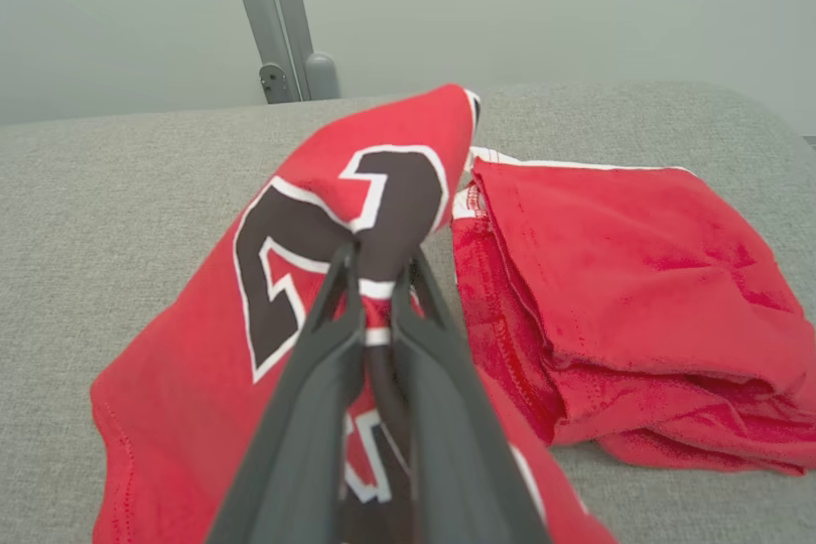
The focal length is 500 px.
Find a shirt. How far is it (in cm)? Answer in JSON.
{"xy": [651, 259], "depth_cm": 23.2}
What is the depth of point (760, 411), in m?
0.19
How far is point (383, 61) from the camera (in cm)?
68.1
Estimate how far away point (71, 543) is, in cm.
20.6
